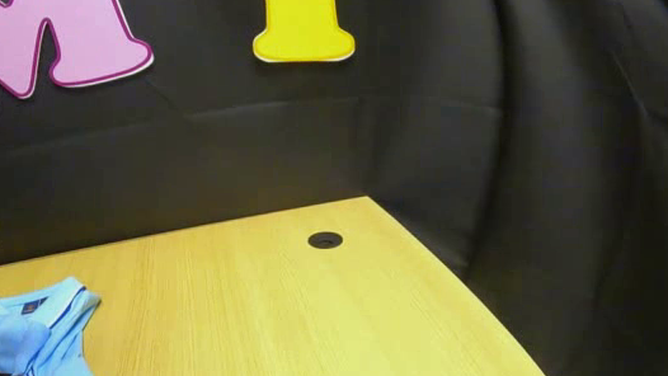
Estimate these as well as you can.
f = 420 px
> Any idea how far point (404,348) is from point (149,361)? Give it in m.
0.270
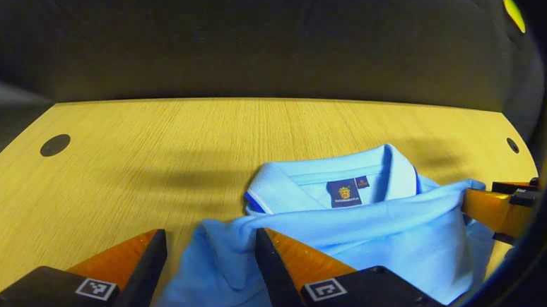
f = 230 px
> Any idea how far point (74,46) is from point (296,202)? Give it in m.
0.321
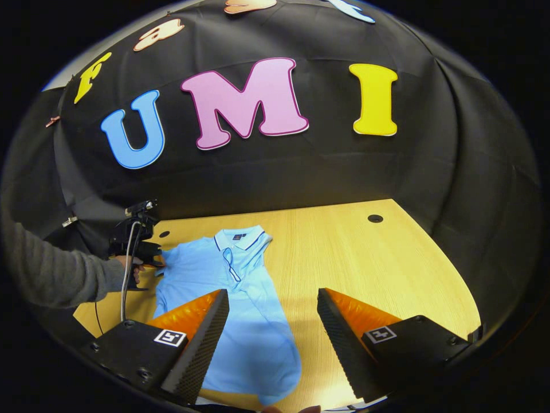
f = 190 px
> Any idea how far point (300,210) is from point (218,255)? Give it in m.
0.353
